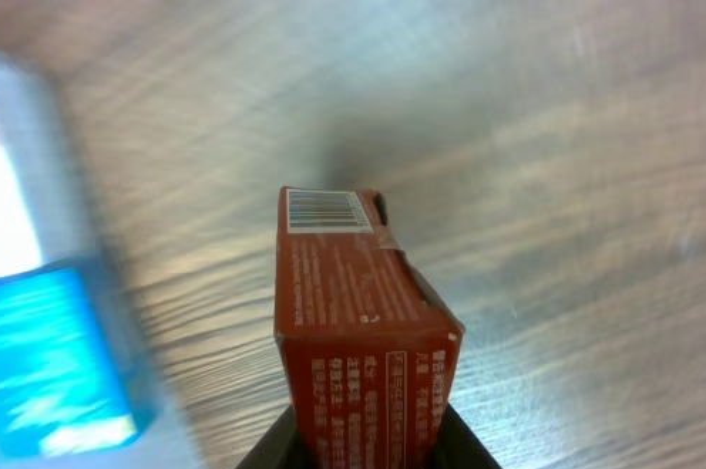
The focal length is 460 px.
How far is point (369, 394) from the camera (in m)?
0.070
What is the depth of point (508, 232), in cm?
20.5
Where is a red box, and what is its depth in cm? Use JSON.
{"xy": [366, 327], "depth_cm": 6.8}
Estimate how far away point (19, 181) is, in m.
0.173
